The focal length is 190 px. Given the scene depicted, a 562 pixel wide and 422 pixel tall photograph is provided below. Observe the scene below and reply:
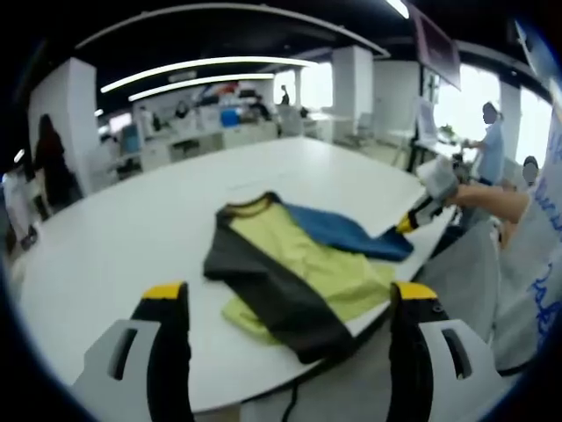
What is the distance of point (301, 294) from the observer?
0.262 metres

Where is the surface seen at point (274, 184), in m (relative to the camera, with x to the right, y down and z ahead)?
(-0.049, -0.078, 0.667)

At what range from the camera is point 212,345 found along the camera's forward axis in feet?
0.663

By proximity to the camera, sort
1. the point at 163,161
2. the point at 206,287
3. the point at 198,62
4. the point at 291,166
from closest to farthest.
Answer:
1. the point at 206,287
2. the point at 291,166
3. the point at 163,161
4. the point at 198,62

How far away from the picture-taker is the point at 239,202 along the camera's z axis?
22.05 inches

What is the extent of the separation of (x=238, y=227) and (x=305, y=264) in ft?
0.646

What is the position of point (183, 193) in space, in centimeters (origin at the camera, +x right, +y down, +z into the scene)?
(-39.7, -4.6, 62.9)

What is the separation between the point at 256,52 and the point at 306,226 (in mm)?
5405

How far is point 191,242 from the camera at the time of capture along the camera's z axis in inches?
15.90

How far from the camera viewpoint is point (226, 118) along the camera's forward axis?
2334mm

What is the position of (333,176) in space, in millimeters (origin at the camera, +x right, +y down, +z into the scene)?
(179, -117, 721)

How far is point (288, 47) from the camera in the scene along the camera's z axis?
345.5cm

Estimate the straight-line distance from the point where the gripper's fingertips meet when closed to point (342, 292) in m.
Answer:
0.190

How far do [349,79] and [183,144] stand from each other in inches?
174.40

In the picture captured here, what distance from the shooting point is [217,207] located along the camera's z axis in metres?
0.540

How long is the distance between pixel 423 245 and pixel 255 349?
421mm

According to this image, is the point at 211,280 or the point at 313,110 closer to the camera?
the point at 211,280

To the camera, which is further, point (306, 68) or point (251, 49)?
point (306, 68)

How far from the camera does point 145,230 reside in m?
0.434

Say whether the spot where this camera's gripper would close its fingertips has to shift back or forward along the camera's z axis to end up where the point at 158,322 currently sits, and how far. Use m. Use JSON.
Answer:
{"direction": "back", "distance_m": 0.066}

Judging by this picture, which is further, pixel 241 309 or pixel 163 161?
pixel 163 161

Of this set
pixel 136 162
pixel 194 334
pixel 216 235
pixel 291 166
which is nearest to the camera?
pixel 194 334

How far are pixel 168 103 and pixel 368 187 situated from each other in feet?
21.359

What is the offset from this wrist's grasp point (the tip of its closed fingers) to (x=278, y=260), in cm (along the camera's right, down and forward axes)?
(-1.5, 5.4, 22.5)

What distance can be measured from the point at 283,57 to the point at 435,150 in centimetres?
540.9

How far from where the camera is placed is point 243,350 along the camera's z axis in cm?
20.2

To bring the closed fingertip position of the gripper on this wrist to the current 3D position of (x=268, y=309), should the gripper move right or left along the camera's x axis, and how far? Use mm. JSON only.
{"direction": "left", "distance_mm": 26}
